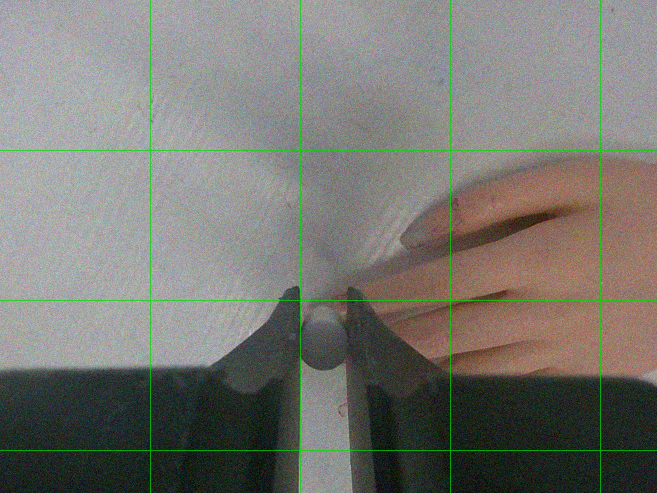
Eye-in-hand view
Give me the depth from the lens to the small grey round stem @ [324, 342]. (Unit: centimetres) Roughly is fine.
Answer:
Looks like 12 centimeters.
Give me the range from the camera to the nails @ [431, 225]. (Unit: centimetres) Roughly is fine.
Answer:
The nails @ [431, 225] sit about 16 centimeters away.
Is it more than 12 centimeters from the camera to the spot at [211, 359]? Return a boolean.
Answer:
True
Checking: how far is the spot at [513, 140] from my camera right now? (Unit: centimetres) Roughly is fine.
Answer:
I'd say 16 centimeters.
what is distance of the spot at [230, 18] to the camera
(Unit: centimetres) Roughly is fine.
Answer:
Around 16 centimeters.
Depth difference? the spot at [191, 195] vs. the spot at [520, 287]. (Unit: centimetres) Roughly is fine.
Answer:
By about 2 centimeters.
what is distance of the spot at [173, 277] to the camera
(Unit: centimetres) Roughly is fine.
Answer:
About 17 centimeters from the camera.
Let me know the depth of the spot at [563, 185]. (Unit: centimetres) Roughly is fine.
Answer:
It's about 15 centimeters away.
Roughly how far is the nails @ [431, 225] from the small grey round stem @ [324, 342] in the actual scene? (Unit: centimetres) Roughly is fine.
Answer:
Somewhere around 7 centimeters.
